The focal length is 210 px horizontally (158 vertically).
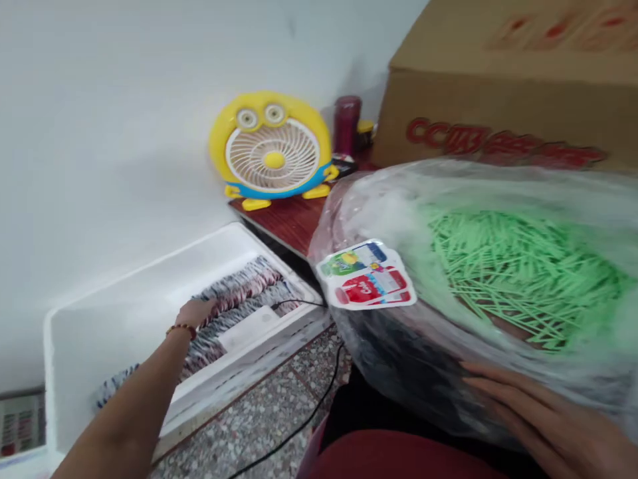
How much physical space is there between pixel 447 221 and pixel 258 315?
49.4cm

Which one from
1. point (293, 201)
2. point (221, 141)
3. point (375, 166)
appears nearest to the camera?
point (221, 141)

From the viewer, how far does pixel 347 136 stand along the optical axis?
57.7 centimetres

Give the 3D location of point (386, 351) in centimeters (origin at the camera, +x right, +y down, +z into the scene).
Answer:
(10.7, 24.1, 34.9)

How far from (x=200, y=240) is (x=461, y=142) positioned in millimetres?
718

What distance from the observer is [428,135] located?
461mm

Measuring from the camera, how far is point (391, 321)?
0.336 metres

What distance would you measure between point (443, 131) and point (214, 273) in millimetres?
752

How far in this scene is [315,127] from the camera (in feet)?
1.276

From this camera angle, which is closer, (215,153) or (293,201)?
(215,153)

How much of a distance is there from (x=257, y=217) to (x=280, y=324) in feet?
1.091

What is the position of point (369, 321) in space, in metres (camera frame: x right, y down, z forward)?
(0.084, 0.185, 0.365)

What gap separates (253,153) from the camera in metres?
0.392

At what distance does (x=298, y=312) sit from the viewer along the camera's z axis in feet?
1.456

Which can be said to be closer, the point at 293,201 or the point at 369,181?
the point at 369,181

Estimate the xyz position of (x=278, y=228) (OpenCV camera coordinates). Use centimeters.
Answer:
(-9.9, -3.5, 48.6)

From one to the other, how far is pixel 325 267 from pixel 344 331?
0.140m

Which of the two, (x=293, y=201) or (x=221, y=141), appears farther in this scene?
(x=293, y=201)

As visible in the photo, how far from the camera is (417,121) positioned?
17.80 inches

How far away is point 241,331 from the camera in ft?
1.514

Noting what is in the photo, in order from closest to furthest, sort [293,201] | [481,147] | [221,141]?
[221,141], [481,147], [293,201]

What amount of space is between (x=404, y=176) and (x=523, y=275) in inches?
11.48

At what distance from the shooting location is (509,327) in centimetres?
33.7
